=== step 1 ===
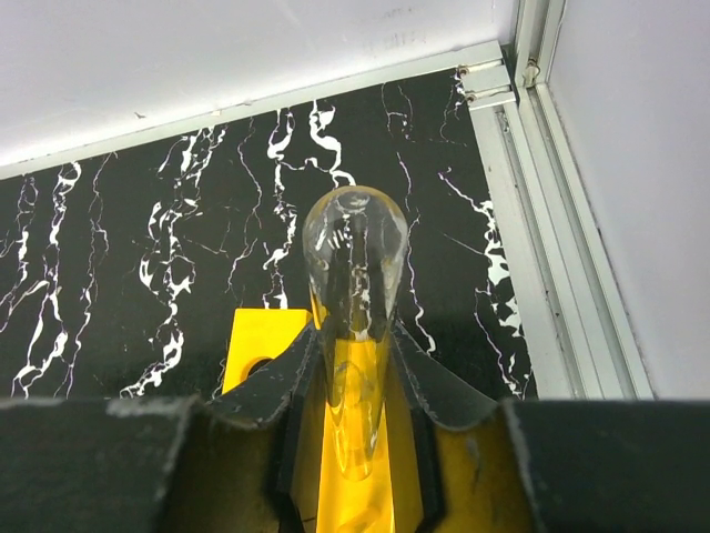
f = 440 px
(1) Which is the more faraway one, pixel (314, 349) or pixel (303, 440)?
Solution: pixel (314, 349)
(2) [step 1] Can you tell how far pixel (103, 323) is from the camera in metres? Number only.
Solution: 0.346
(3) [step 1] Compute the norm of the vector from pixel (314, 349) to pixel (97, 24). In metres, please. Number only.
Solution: 0.357
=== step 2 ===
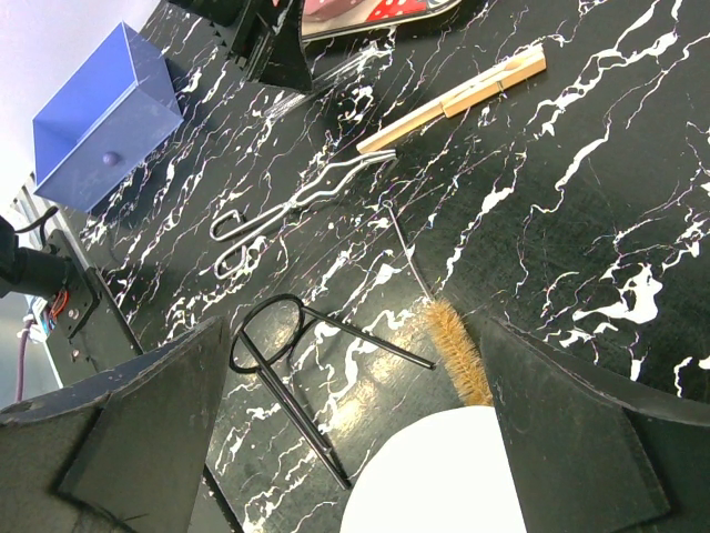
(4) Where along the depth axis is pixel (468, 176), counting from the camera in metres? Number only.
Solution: 0.365
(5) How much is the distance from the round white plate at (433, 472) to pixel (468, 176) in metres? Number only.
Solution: 0.231
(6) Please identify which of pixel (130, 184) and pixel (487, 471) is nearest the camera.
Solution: pixel (487, 471)
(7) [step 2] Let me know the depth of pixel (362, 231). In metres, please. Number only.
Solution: 0.402
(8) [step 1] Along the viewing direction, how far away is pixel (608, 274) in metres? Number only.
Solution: 0.321
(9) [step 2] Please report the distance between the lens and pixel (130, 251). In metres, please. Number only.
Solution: 0.577
